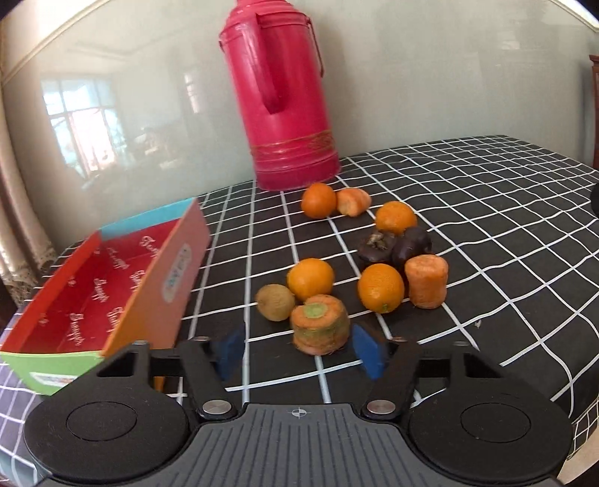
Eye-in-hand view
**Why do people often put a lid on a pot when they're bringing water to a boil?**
The lid traps heat, so the water boils faster.

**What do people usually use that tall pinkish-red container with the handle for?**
It's normally used to keep water or other drinks hot.

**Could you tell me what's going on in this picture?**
A black gripper reaches toward oranges, carrot pieces and other produce on a black-and-white checked tablecloth, with an open colorful box to the left and a tall pinkish-red flask behind.

**what is distance of the tall red thermos at (x=288, y=101) to the camera**
352 mm.

